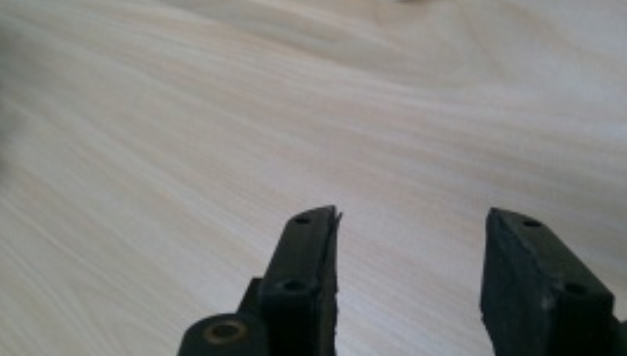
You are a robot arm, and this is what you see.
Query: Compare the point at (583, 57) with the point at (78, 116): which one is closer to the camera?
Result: The point at (583, 57).
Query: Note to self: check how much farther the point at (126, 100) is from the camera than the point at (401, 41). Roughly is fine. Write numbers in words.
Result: Nine centimetres.
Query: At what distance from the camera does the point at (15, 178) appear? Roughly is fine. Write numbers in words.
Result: Thirty-four centimetres.
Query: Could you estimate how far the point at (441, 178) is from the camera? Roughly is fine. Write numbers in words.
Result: Eighteen centimetres.
